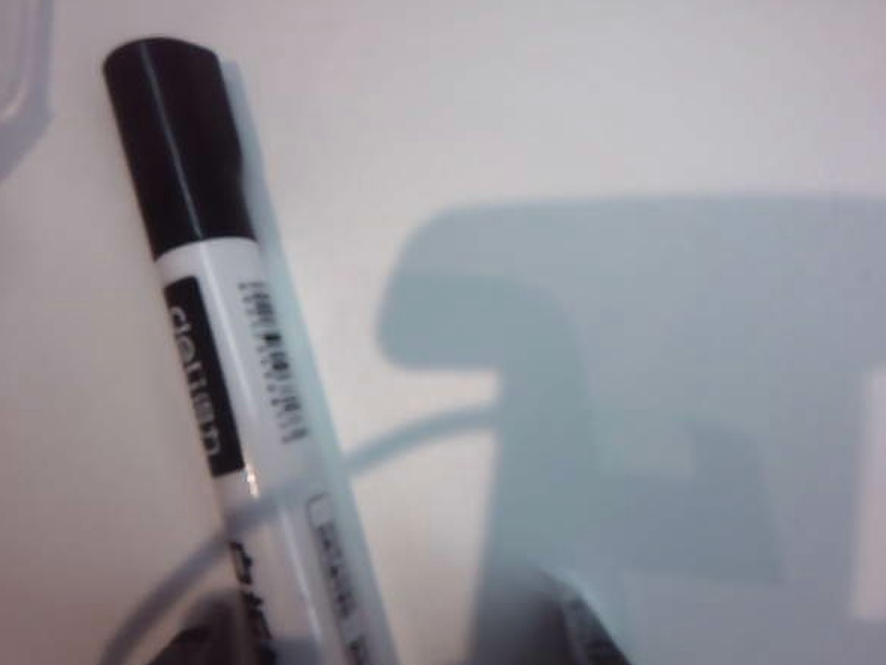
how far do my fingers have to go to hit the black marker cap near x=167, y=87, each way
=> Left 1.3 inches, then up 2.4 inches, then forward 1.6 inches.
